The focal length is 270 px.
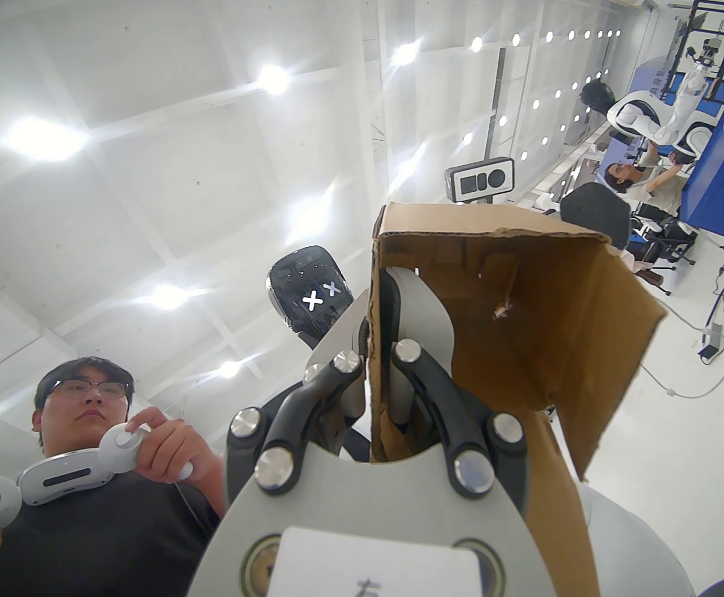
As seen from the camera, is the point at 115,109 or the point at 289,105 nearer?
the point at 115,109

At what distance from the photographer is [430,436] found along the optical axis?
0.073 meters

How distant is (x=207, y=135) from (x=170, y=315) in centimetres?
227.7

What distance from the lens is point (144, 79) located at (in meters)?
2.360

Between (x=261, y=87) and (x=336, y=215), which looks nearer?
(x=261, y=87)

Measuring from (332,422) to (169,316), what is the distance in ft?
14.027

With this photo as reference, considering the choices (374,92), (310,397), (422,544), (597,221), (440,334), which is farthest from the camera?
(374,92)

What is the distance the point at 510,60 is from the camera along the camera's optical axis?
15.171ft

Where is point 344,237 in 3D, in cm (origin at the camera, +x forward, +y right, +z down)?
(430.2, -43.1, -74.9)

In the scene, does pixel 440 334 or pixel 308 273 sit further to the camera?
pixel 308 273

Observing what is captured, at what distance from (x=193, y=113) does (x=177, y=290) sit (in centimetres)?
207.6

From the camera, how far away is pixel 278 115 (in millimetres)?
3150

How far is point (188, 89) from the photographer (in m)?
2.580

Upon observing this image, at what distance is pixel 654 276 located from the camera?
279.9cm

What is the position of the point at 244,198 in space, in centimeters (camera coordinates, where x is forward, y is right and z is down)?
(333.4, -161.9, -107.9)

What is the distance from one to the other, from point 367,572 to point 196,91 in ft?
12.386

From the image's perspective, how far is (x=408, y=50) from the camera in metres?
3.580

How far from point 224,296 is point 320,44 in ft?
11.075

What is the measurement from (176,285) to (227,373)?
1.626 m

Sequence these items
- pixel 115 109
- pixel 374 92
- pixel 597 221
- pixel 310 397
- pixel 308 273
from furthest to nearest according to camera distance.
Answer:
1. pixel 374 92
2. pixel 115 109
3. pixel 308 273
4. pixel 597 221
5. pixel 310 397

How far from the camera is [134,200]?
273.5 cm

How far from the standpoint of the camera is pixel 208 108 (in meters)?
2.771

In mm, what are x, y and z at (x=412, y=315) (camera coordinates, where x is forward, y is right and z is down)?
(100, 15, 11)
